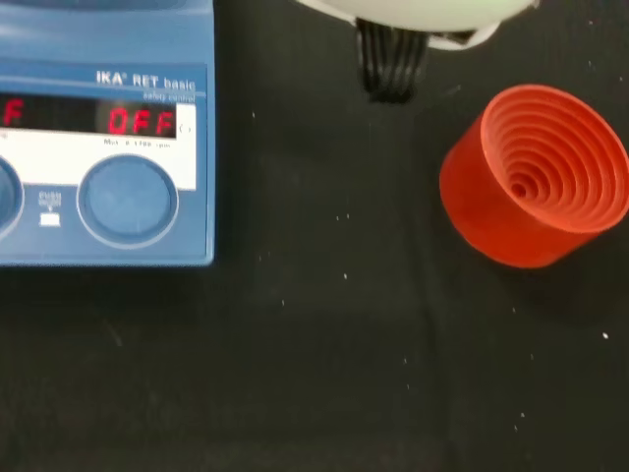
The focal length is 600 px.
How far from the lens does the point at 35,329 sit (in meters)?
0.27

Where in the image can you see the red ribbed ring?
[536, 177]

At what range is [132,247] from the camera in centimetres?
25.4

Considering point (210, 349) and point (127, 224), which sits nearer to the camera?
point (127, 224)

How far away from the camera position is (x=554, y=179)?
36.8cm

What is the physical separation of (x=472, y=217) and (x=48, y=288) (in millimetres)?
224

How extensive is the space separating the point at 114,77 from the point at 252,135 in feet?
0.31

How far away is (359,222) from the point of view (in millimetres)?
338

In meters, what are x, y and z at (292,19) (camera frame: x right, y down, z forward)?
(-0.016, -0.140, 0.387)

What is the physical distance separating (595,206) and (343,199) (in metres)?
0.14

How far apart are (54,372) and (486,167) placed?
234 mm

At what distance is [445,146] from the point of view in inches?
14.94

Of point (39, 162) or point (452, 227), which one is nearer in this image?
point (39, 162)

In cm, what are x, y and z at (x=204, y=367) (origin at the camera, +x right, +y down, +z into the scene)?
(-5.3, 6.1, 28.2)

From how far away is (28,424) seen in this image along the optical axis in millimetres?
252

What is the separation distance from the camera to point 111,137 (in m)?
0.26

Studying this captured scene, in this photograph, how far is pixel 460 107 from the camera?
39.7 cm

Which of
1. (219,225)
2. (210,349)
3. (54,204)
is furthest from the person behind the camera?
(219,225)
